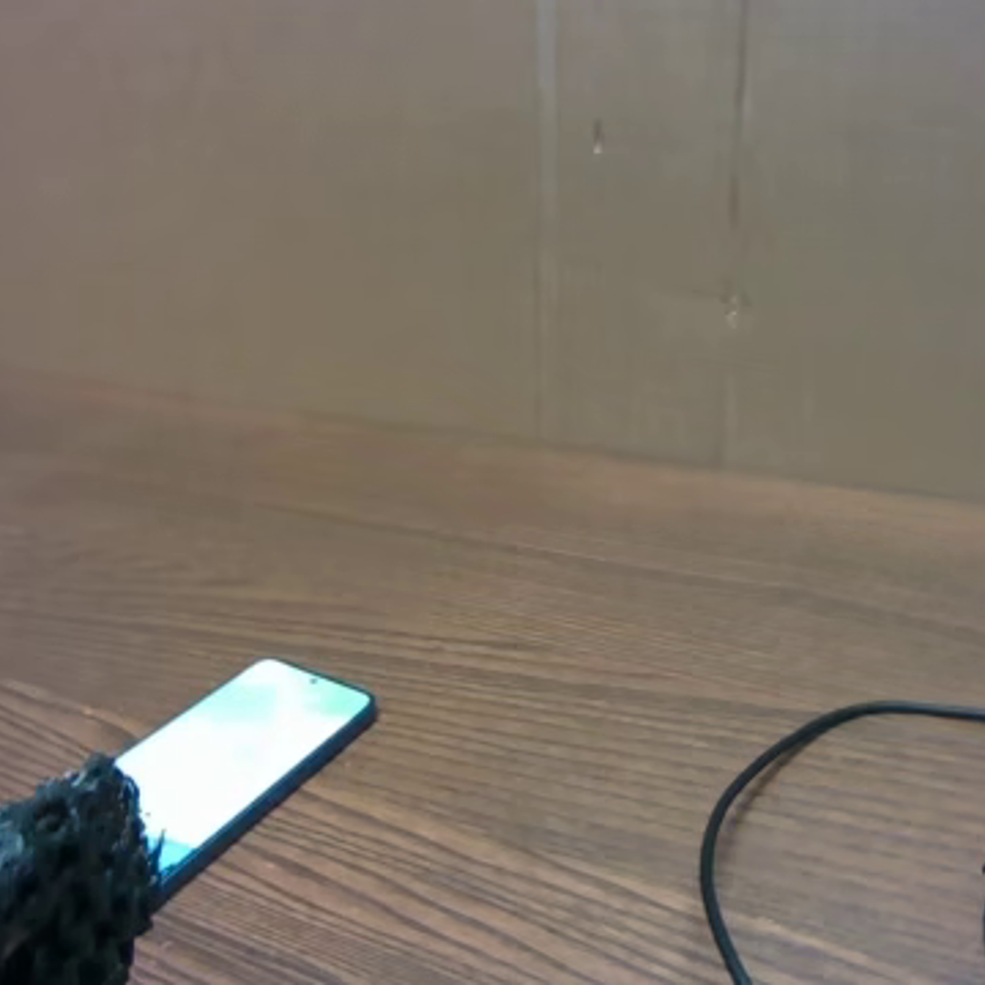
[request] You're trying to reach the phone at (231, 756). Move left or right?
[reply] Left.
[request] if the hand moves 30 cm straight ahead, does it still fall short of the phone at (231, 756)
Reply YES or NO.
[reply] NO.
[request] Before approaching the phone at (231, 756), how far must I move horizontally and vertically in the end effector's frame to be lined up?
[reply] 15.4 cm to the left, 18.5 cm down.
